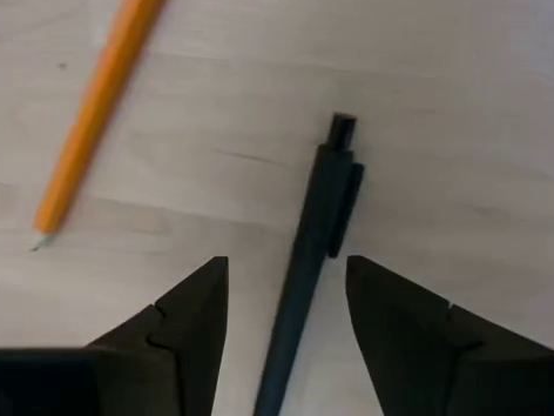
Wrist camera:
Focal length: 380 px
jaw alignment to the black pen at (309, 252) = 0.3 inches to the right and 0.1 inches up.
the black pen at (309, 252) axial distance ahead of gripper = 0.4 inches.
